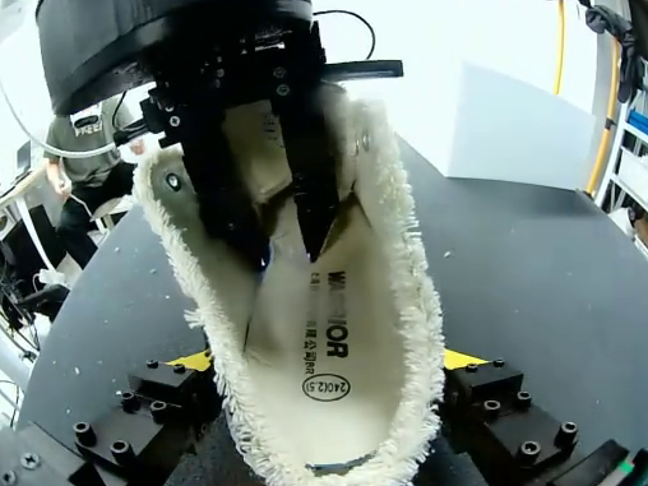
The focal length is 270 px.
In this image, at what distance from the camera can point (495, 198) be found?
254mm

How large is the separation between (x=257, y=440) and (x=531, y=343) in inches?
6.01

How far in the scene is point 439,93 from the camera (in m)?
0.27

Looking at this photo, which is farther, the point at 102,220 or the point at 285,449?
the point at 102,220

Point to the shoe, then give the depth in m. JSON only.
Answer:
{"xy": [341, 283], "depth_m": 0.132}

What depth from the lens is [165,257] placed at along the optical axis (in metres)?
0.18

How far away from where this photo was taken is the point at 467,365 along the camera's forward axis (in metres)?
0.07

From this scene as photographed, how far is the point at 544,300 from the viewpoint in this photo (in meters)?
0.14

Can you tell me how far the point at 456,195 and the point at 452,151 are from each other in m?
0.06

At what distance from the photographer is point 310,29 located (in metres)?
0.08

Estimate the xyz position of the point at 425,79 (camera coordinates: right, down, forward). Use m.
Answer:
(0.133, -0.220, 0.293)

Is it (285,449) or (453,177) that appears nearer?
(285,449)

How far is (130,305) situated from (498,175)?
406 mm

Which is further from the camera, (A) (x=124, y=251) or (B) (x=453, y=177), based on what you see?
(B) (x=453, y=177)

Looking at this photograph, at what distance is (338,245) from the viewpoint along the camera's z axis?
0.15 meters

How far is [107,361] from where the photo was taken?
109mm

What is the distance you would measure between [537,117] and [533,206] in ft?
0.39

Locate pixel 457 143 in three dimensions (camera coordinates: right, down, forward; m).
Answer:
(0.151, -0.115, 0.265)
